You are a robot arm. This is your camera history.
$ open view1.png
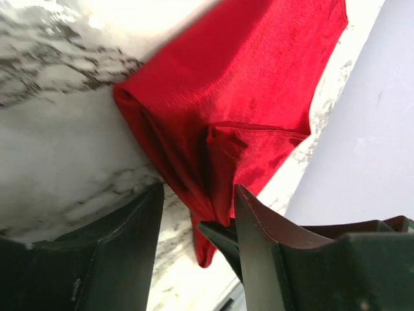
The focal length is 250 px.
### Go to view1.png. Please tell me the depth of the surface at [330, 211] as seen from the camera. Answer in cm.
61.6 centimeters

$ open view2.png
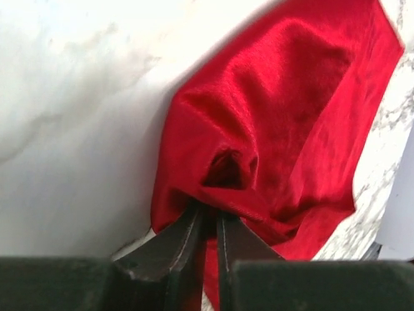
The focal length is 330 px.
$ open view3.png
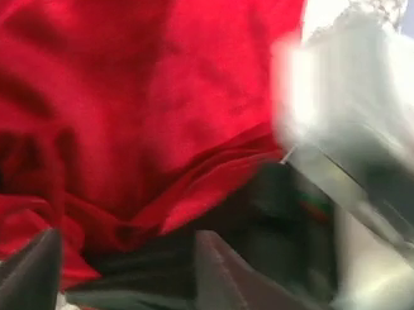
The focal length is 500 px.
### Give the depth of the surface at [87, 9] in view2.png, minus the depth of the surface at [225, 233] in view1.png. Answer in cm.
-8.4 centimeters

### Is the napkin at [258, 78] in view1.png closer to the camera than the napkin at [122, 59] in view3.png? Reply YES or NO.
YES

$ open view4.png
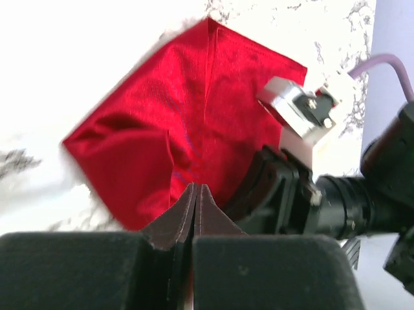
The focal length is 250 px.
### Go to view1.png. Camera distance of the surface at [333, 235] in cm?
14.4 centimeters

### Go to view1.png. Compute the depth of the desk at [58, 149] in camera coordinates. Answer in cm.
9.1 centimeters

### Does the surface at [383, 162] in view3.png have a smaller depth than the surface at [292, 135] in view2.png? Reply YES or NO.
YES

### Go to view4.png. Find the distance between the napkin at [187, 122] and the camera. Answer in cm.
21.1 centimeters

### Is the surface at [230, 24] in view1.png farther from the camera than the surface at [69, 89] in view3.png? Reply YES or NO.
NO

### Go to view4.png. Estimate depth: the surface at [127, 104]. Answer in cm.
17.3 centimeters

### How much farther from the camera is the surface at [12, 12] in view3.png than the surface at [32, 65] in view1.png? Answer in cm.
9.2 centimeters

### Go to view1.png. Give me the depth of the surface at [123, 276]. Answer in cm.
8.1 centimeters

